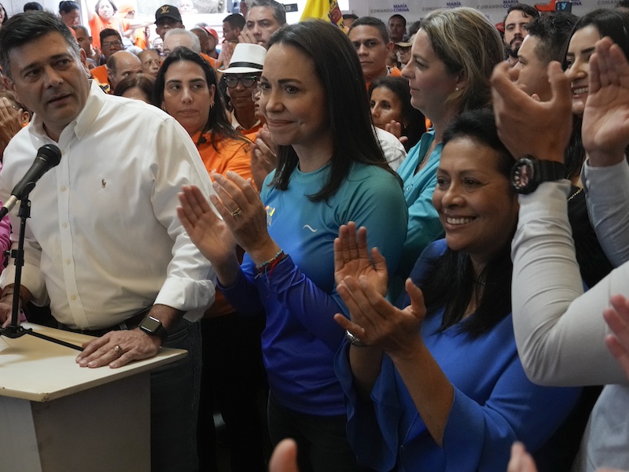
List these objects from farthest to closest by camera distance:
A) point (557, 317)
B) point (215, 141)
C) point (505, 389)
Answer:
1. point (215, 141)
2. point (505, 389)
3. point (557, 317)

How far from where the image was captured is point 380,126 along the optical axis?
3.26m

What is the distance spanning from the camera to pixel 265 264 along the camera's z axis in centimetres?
160

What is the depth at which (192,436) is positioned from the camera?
6.68 ft

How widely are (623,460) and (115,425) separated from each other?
1138 millimetres

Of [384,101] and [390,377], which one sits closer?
[390,377]

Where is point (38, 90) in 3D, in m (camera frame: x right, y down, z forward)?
(-0.77, -0.41, 1.99)

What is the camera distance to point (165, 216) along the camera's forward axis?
1968 mm

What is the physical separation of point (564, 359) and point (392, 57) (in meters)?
6.43

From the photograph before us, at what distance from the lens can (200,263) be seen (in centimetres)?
190

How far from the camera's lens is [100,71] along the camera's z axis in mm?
6143

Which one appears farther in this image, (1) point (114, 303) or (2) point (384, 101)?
(2) point (384, 101)

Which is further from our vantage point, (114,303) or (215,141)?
(215,141)

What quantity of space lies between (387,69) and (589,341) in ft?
11.1

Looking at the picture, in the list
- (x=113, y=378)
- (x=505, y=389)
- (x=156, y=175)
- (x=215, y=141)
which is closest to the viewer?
(x=505, y=389)

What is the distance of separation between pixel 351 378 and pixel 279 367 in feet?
1.07

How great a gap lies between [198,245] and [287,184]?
1.04ft

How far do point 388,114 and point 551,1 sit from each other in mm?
6256

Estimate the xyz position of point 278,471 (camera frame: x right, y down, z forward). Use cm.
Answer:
(-4, 24, 75)

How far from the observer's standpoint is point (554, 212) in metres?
1.13

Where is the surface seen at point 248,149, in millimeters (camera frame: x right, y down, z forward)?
(-276, -361, 3007)

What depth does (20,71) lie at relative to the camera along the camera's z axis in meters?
2.00

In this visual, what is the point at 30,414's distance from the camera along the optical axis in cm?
156
